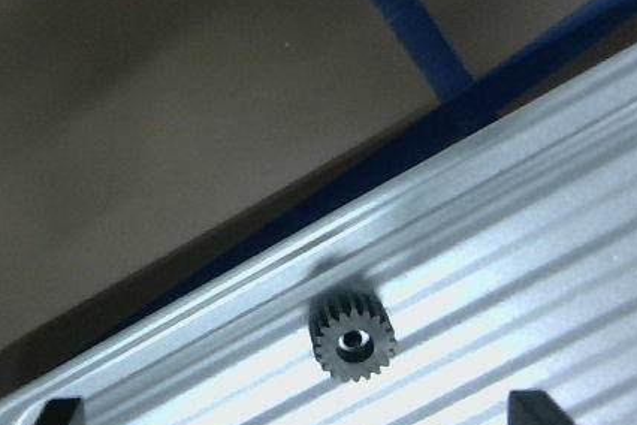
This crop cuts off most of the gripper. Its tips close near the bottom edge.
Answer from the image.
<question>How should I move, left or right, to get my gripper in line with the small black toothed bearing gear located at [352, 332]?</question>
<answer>Right, no doubt.</answer>
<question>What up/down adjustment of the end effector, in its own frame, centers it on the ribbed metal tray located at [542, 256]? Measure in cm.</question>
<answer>It's 3.1 cm up.</answer>
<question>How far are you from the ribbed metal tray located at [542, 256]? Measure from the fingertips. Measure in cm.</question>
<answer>It measures 7.9 cm.</answer>
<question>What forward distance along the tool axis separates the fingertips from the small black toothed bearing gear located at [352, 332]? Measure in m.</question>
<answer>0.024 m more.</answer>
